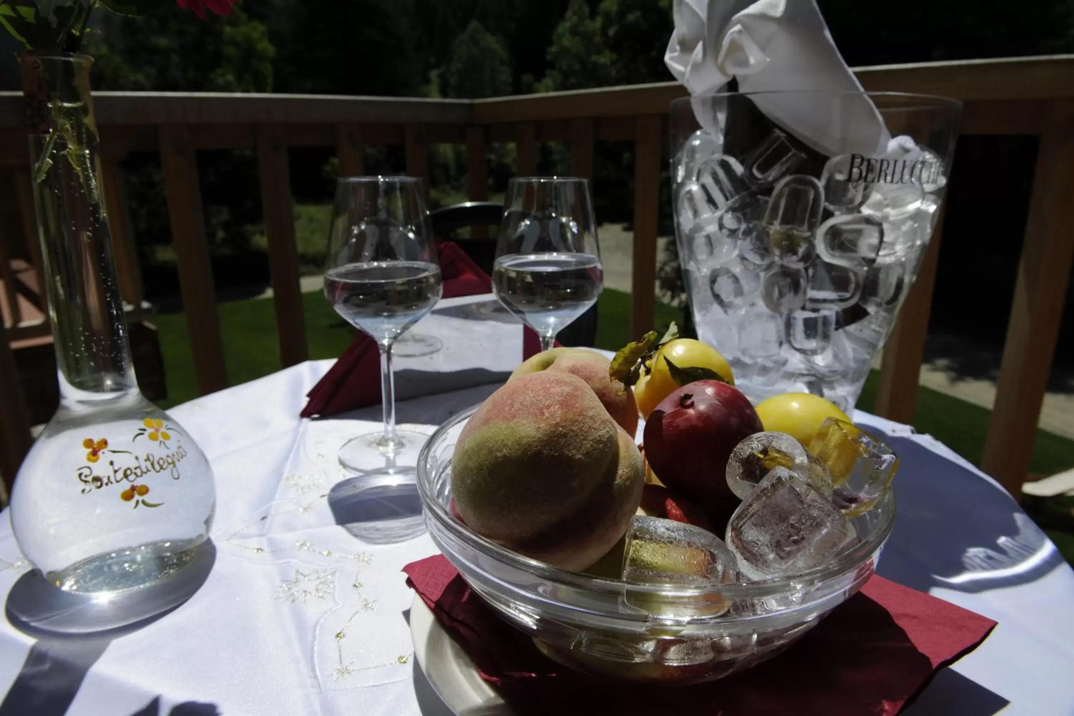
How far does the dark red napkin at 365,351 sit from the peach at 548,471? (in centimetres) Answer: approx 36.3cm
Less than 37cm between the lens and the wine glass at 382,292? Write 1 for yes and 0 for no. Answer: 0
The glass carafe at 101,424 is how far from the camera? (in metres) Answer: Looks like 0.458m.
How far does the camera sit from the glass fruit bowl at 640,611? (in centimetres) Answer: Around 33.3cm.
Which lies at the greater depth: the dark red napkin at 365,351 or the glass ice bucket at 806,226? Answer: The dark red napkin is further.
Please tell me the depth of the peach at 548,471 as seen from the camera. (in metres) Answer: The depth is 0.357m.
